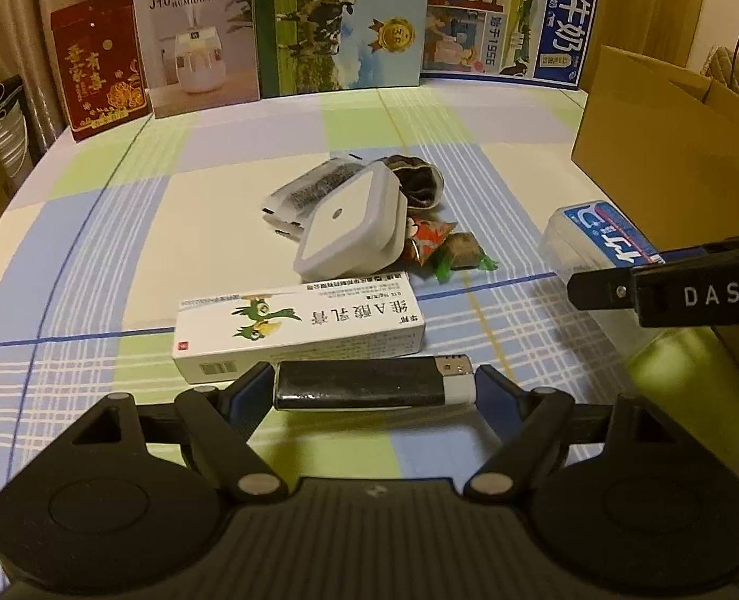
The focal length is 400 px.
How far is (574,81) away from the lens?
0.500 metres

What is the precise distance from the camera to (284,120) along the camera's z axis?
381mm

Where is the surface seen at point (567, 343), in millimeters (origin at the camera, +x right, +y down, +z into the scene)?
(117, 27, 214)

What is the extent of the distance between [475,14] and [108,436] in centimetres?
57.0

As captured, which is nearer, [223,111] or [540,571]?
[540,571]

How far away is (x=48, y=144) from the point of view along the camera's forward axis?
3.327 feet

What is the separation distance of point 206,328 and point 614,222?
0.221 m

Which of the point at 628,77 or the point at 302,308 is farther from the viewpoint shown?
the point at 628,77

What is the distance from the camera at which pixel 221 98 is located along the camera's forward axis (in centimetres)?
40.0

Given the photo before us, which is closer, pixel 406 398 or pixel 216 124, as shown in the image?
pixel 406 398

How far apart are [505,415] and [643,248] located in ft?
0.430

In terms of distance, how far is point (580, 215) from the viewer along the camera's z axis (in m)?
0.183

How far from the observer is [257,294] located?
0.202 m

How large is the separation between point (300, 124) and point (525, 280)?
10.74 inches

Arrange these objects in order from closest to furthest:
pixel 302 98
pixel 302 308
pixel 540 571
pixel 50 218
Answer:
pixel 540 571 → pixel 302 308 → pixel 50 218 → pixel 302 98

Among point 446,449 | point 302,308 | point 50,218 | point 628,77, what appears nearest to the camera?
point 446,449

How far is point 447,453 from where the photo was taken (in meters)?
0.173

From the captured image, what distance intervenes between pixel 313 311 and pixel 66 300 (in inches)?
7.27

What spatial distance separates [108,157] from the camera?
1.106ft

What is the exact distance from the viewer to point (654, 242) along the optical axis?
10.51 inches

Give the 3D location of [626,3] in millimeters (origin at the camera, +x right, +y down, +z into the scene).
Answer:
(498, -562, 481)

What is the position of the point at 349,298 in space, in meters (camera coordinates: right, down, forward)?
(-0.010, -0.001, 0.202)

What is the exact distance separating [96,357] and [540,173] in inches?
15.03
